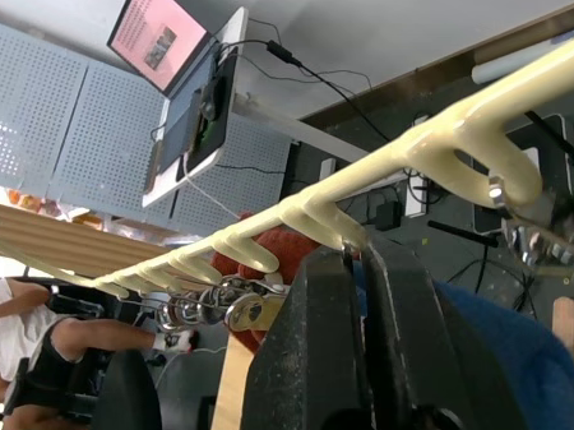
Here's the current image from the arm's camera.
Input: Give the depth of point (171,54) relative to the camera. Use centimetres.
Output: 129.8 centimetres
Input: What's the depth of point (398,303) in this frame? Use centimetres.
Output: 7.3 centimetres
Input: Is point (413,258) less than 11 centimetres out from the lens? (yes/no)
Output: yes
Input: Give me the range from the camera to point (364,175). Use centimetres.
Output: 8.8 centimetres
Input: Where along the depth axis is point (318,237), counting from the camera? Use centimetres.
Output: 10.4 centimetres
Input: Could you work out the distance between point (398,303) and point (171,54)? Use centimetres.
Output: 133.7 centimetres
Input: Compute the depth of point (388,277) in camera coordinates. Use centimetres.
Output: 7.9 centimetres
